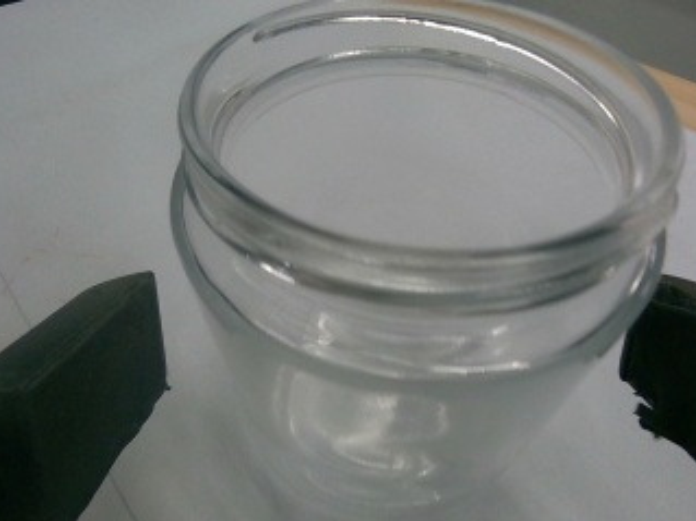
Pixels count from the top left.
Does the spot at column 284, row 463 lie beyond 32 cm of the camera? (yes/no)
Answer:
no
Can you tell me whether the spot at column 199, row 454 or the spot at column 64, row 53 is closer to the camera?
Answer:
The spot at column 199, row 454 is closer to the camera.
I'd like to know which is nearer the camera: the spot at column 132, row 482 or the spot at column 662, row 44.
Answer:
That would be the spot at column 132, row 482.
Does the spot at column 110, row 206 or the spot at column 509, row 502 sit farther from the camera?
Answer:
My answer is the spot at column 110, row 206.
